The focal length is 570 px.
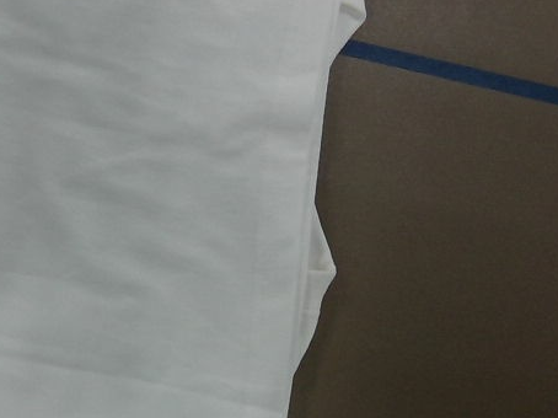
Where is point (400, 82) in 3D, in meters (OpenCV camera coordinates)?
(0.067, -0.070, 0.325)

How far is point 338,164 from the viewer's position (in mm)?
312

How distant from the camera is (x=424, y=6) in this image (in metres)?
0.334

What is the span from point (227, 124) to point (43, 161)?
0.322ft

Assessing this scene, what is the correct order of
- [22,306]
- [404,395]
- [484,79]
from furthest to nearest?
1. [484,79]
2. [404,395]
3. [22,306]

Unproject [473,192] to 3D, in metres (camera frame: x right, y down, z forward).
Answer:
(0.106, -0.009, 0.319)

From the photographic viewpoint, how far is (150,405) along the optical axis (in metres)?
0.278

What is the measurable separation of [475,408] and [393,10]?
22.2 centimetres

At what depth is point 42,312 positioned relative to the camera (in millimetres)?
277

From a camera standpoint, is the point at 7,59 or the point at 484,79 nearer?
the point at 7,59

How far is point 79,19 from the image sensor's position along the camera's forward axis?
0.304m

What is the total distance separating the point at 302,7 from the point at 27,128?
0.163 meters

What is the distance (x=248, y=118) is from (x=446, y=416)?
18.8cm

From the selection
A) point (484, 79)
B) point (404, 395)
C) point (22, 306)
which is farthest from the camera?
point (484, 79)

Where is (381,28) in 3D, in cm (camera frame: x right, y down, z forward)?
(5.7, -10.1, 32.8)

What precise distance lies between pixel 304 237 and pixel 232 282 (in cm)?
4.4

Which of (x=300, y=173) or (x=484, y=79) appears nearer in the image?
(x=300, y=173)

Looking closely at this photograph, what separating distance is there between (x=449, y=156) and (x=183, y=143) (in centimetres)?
14.5

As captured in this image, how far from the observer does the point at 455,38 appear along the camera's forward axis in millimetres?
333

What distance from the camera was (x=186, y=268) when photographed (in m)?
0.290

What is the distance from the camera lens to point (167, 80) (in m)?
0.304

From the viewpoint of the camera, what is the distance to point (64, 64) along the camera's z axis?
0.979ft
